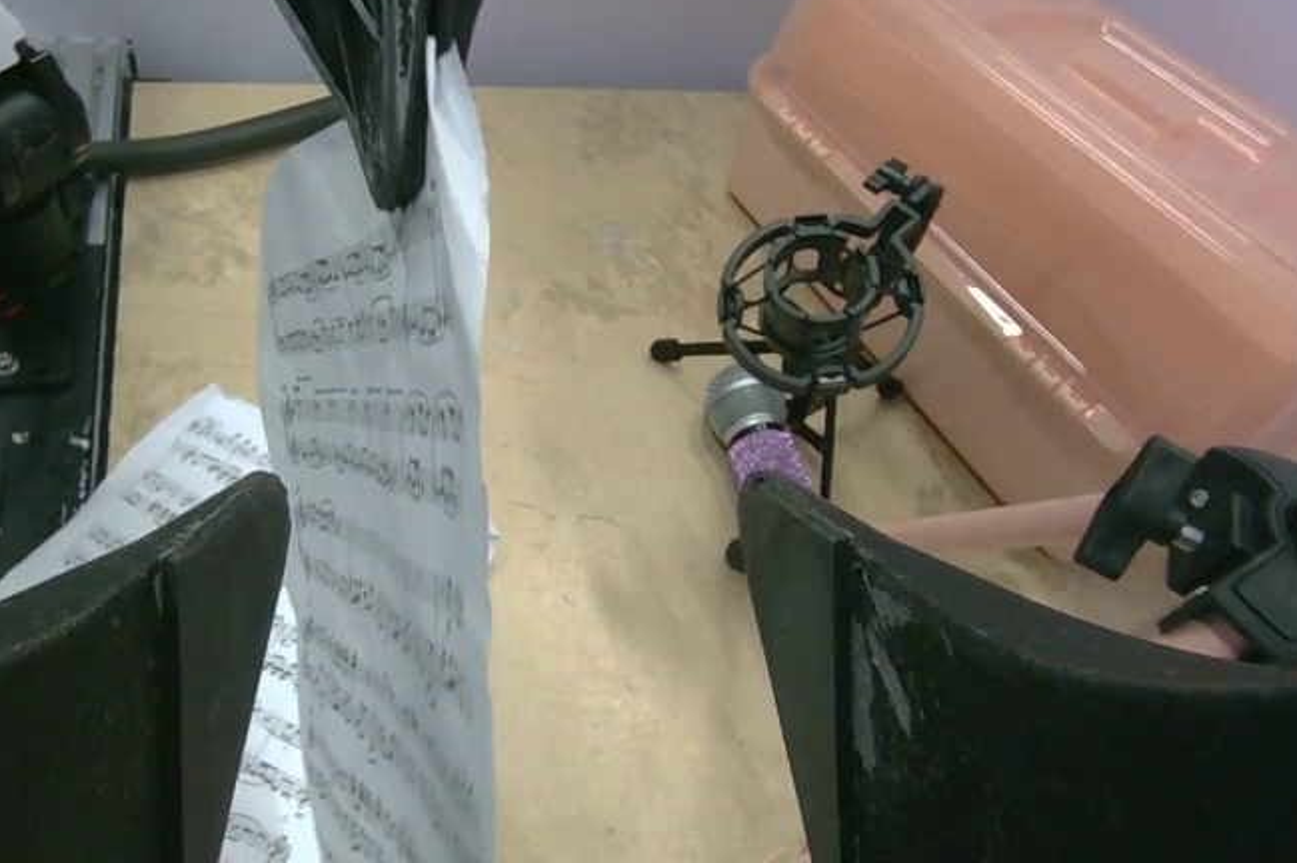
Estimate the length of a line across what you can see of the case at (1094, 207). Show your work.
Physical size ≈ 28.5 cm
Edge pixels: (947, 438), (1187, 62)
Apparent size = √((1187 - 947)² + (438 - 62)²) = 446 px
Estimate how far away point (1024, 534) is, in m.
0.274
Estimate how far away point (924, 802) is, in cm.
8.3
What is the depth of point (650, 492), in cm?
53.0
